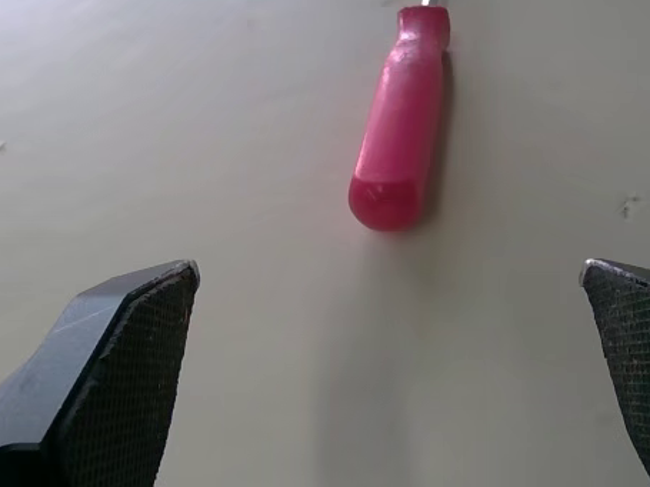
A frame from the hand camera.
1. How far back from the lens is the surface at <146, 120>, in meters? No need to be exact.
0.21 meters.
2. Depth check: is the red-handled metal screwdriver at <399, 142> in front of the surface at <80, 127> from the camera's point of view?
Yes.
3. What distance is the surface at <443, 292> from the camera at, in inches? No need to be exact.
6 inches.
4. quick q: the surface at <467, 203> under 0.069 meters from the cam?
No.
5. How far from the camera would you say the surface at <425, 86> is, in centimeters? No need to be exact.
17 centimeters.
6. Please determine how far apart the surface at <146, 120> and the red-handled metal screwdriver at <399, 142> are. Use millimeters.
109 millimeters.
